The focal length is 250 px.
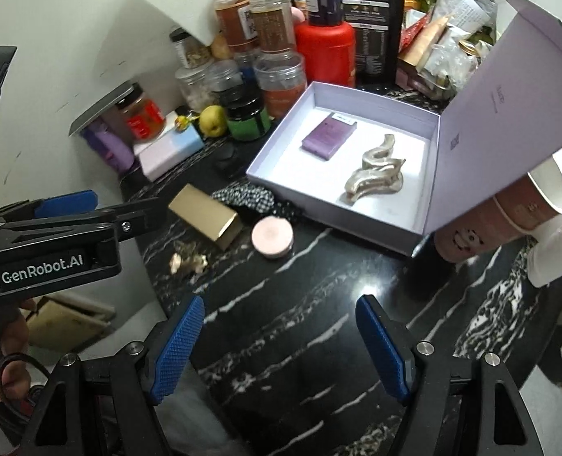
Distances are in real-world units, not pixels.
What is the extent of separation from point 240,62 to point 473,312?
1.677 feet

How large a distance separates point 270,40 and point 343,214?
282 mm

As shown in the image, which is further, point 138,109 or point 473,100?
point 138,109

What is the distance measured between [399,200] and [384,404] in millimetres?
259

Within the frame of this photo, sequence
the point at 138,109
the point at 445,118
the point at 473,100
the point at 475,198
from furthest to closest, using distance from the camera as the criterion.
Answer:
the point at 138,109
the point at 445,118
the point at 473,100
the point at 475,198

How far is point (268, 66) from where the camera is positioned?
1.101 feet

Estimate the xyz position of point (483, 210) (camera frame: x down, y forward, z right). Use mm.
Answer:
(-15, 172, 180)

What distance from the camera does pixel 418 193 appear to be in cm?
31.7

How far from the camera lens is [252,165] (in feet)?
1.027

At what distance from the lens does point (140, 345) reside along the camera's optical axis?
7.1 centimetres

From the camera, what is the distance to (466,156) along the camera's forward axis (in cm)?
19.3

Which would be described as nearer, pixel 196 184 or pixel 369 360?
pixel 369 360

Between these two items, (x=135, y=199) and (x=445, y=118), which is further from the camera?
(x=135, y=199)

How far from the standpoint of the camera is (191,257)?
30.1cm

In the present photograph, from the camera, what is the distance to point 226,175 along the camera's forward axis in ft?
1.266

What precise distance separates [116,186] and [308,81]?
18.77 inches

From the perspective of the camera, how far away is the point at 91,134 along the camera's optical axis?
338 mm

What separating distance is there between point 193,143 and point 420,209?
37.1 centimetres

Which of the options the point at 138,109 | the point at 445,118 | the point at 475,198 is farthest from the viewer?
the point at 138,109

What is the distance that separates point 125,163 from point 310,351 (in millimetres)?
466

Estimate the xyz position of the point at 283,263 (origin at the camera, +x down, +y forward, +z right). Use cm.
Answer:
(4.4, 31.0, 0.3)

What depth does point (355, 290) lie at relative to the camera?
28.0 cm

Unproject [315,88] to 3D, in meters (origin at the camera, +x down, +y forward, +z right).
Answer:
(-0.241, 0.387, 0.059)
